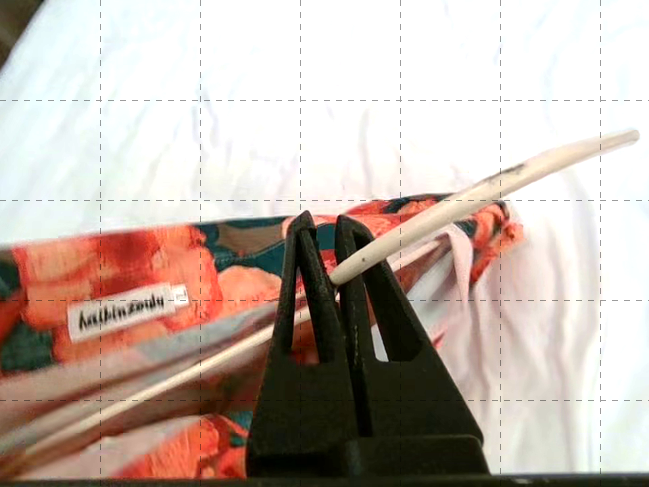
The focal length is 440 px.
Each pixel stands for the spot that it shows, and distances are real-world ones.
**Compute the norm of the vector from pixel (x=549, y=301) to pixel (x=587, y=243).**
0.066 m

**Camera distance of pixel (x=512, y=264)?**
0.416 m

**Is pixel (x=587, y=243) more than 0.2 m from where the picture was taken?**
yes

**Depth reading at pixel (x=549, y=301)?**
0.400 m

